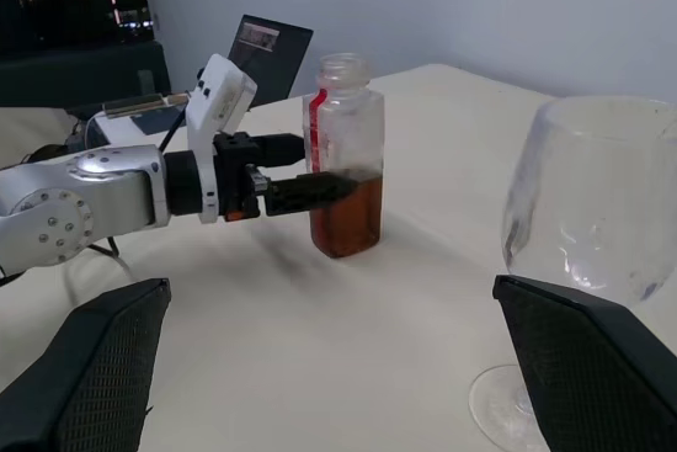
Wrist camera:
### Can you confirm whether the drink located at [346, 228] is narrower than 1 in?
No.

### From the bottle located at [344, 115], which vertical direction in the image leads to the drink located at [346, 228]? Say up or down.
Down.

